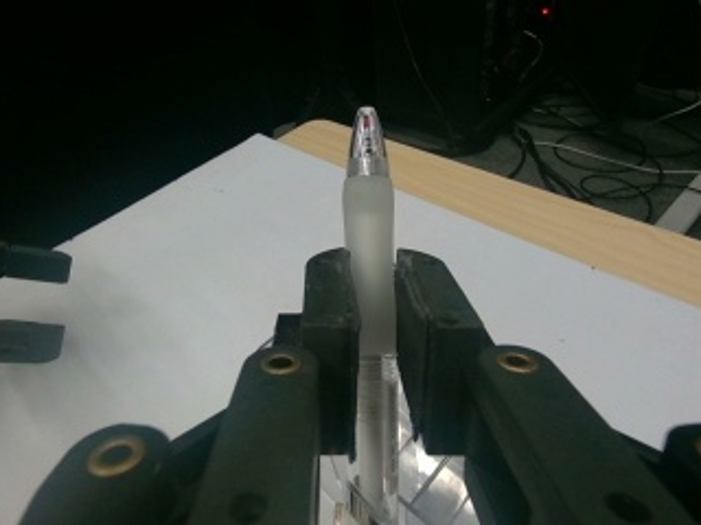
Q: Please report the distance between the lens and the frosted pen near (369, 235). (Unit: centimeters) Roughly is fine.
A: The camera depth at the frosted pen near (369, 235) is 10cm.
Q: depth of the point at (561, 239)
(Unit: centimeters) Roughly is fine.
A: Along the camera's viewing axis, the point at (561, 239) is 41cm out.
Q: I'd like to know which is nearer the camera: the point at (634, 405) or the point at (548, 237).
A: Of the point at (634, 405) and the point at (548, 237), nearest the camera position is the point at (634, 405).
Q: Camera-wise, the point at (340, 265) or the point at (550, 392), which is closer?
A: Depth-wise, of the point at (340, 265) and the point at (550, 392), the nearer is the point at (550, 392).
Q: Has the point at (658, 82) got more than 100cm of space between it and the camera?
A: yes
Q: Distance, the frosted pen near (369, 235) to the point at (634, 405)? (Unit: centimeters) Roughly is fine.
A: The Euclidean distance from the frosted pen near (369, 235) to the point at (634, 405) measures 26cm.
